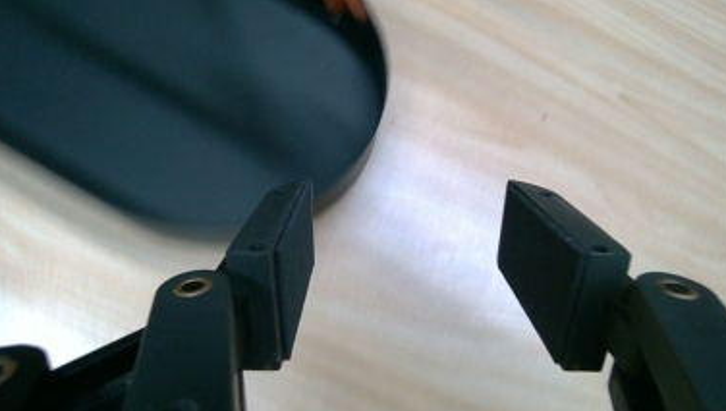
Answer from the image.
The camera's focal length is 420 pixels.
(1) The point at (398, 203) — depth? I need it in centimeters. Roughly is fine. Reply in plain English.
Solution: The point at (398, 203) sits 20 centimeters from the camera.
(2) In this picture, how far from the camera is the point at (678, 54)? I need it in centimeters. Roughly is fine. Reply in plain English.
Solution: Seen from the camera, the point at (678, 54) lies at a depth of 25 centimeters.
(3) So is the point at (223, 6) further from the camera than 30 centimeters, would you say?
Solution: no
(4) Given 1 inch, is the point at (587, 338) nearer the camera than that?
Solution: no
